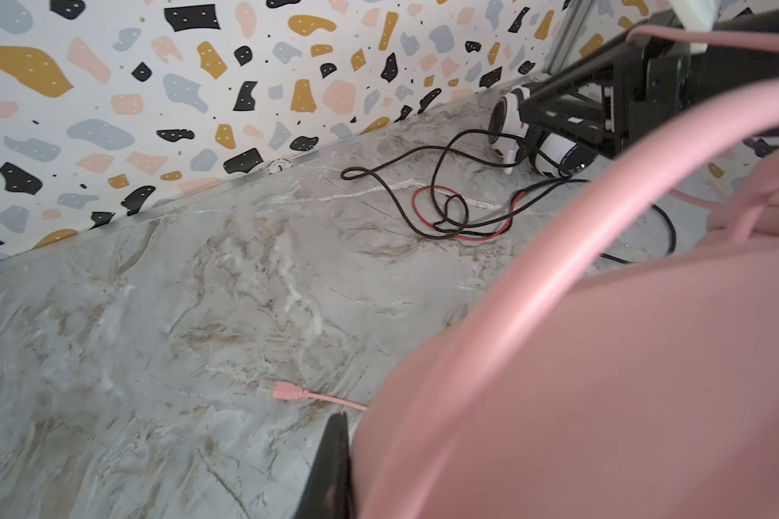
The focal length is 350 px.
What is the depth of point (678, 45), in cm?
19.9
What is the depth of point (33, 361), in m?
0.362
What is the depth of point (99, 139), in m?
0.410
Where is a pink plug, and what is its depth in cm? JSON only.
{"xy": [287, 391], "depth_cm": 35.7}
